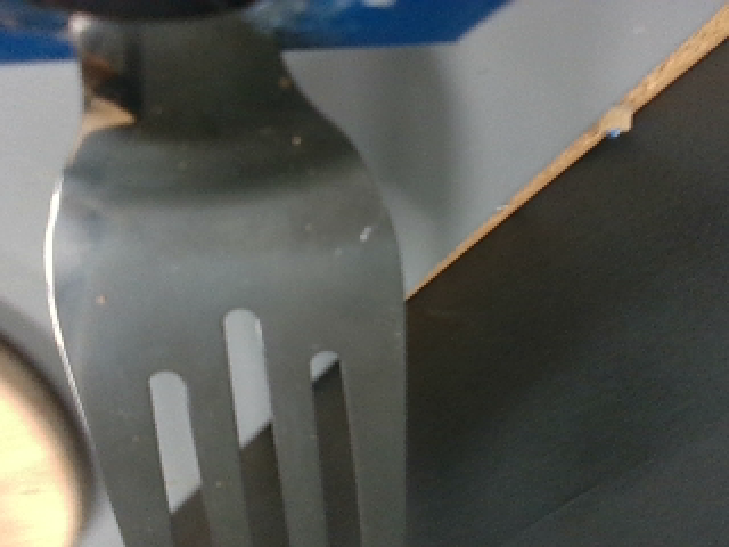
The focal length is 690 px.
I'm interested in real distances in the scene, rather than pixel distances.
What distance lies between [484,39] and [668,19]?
0.032 m

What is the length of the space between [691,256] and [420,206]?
209 mm

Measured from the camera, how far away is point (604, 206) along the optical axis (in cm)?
36.2

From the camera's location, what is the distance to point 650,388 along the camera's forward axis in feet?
0.898

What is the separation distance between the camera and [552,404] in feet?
0.993

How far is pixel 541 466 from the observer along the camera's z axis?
28.7 cm

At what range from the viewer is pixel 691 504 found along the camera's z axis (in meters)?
0.236

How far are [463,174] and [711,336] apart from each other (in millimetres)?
183

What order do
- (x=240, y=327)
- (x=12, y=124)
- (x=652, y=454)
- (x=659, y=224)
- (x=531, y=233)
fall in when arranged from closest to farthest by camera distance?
(x=12, y=124)
(x=240, y=327)
(x=652, y=454)
(x=659, y=224)
(x=531, y=233)

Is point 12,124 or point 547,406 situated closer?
point 12,124

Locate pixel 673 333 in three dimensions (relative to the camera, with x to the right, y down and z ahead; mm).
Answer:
(120, 25, 282)

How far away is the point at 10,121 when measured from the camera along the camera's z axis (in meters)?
0.117

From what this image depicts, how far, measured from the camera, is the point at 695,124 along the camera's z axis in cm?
35.2

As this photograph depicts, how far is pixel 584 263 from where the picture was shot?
0.345 metres

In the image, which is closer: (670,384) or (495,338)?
(670,384)

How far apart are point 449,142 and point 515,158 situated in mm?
13

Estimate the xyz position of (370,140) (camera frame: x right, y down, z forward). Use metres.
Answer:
(-0.001, -0.024, 0.127)
